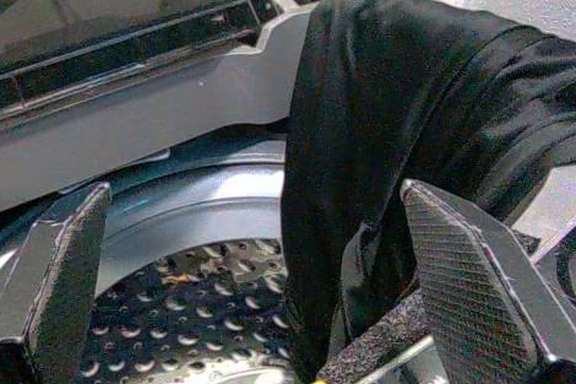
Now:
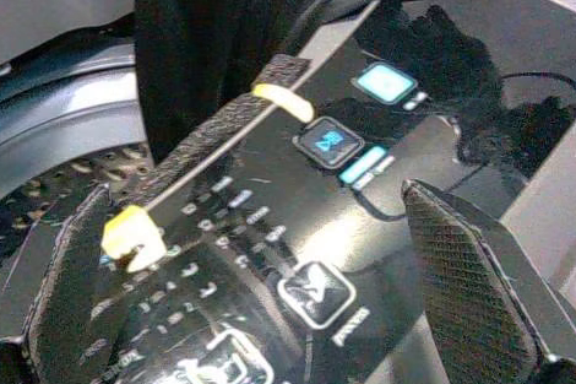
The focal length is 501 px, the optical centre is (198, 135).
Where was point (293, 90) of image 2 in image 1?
hidden
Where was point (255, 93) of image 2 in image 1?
hidden
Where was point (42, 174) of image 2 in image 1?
[175, 253]
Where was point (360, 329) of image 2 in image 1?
out of view
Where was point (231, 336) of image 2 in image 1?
out of view
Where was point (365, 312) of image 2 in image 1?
out of view
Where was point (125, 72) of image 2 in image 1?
[275, 169]
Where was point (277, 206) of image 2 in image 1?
out of view
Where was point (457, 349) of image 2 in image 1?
on the gripper
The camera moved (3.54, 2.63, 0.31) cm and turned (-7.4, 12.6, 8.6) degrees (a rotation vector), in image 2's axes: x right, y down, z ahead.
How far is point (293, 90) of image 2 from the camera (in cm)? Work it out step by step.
Match in image 1: hidden, so can't triangulate
Estimated depth ≈ 18.9 cm
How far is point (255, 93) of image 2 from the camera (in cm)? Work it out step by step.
Match in image 1: hidden, so can't triangulate
Estimated depth ≈ 19.1 cm
